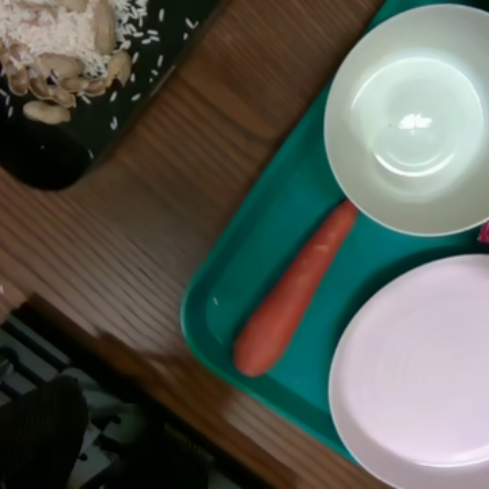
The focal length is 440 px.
> camera image wise should i go up or down to be aiming at the bowl at x=438, y=116
up
> Figure out the distance from the fingertips to the black tray at x=132, y=94. Use inches. Just the number.
9.3
> sideways offset the bowl at x=438, y=116 vs gripper
Use inches. Just the number. Count right as positive.
3.5
> The bowl at x=438, y=116 — how far ahead of the fingertips along the approach axis in inches? Just the number.
8.3
